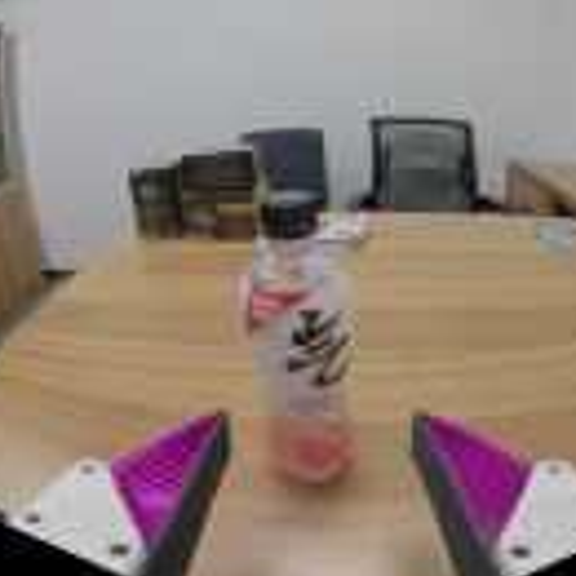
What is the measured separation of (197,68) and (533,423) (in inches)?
75.75

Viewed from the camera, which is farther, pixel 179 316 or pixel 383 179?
pixel 383 179

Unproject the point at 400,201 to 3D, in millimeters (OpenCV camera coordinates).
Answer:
(391, -302, 1290)

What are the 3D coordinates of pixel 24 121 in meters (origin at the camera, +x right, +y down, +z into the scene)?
(-1.704, -1.010, 1.836)

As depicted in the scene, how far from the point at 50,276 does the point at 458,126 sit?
259.0cm

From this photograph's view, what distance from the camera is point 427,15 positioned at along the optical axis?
1.369m

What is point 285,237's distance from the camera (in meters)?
0.191

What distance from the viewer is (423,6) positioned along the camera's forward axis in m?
1.352

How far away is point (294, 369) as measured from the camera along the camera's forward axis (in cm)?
20.7

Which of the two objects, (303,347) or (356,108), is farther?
(356,108)

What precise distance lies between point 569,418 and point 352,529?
225mm

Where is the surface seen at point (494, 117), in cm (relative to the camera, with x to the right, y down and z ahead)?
(97.3, -81.8, 153.7)

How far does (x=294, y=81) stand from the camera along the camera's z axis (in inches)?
63.84

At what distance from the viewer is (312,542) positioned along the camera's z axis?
8.87 inches

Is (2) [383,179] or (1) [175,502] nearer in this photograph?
(1) [175,502]

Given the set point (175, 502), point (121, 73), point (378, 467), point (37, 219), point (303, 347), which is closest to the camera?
point (175, 502)

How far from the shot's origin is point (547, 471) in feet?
0.268

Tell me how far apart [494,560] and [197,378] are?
36.4cm

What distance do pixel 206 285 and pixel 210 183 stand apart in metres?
0.202

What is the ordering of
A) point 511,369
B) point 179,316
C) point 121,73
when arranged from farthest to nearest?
point 121,73 > point 179,316 > point 511,369

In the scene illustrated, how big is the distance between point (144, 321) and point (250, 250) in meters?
0.245

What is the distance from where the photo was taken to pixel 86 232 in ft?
6.994

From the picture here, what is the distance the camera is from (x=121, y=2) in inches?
58.17
